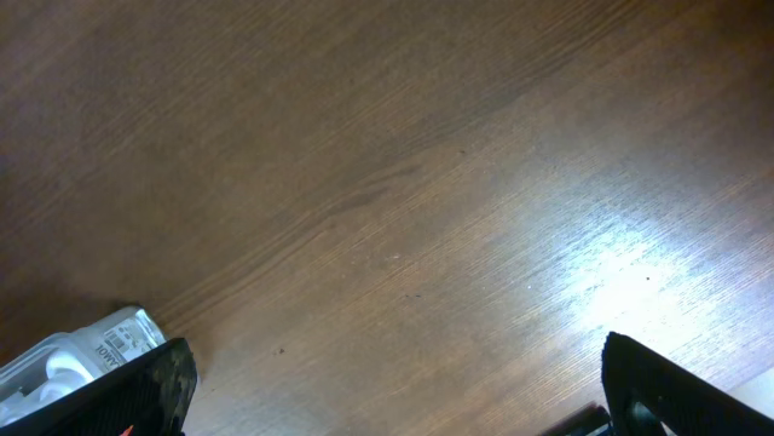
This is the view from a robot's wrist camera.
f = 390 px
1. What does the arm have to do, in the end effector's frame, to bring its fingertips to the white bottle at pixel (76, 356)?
left by 241 mm; down by 154 mm; forward by 157 mm
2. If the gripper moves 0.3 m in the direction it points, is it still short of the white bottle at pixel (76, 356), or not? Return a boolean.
false
